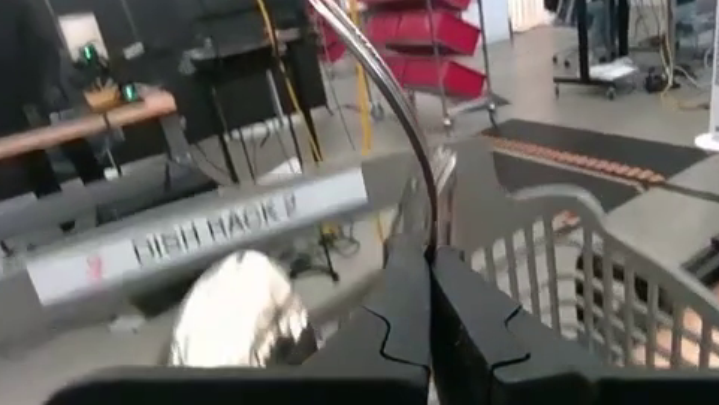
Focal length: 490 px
Of pixel <377, 20> and pixel <715, 106>, the one sitting further away is pixel <377, 20>.
The distance between the lens and pixel <53, 256> is 0.14 meters.
The camera is separated from pixel <473, 180> by 0.19 meters.
The actual distance between pixel <647, 178> and pixel <567, 145> is close to 0.65 meters.
The depth of pixel <647, 178> is 2.28 meters.
